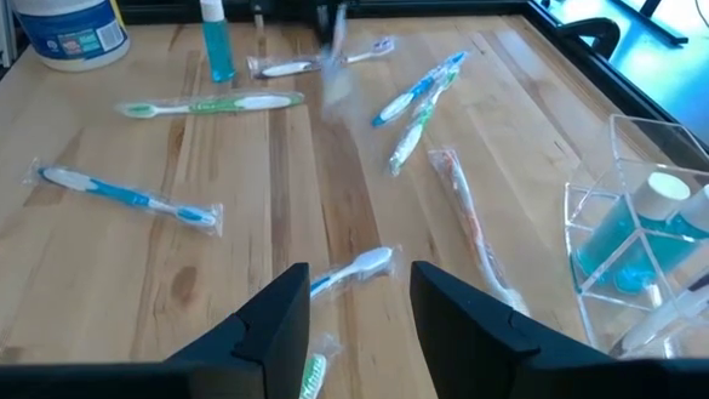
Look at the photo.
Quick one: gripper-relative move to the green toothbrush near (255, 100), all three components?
0.093 meters left, 0.015 meters up, 0.353 meters forward.
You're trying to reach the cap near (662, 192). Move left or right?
Right.
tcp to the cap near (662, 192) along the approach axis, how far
About 0.123 meters.
